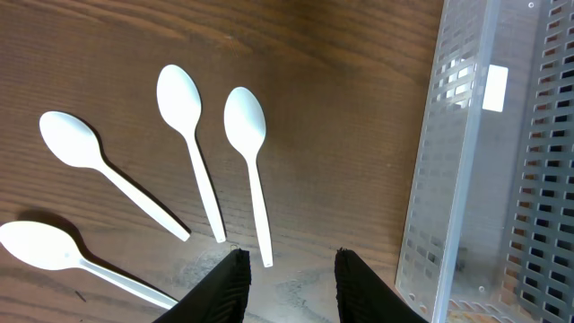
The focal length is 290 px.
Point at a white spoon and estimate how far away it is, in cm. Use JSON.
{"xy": [178, 94], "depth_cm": 26.8}
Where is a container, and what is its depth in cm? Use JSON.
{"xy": [485, 272], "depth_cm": 29.4}
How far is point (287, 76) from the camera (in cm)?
27.9
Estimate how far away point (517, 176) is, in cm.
29.4
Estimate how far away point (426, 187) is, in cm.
25.7
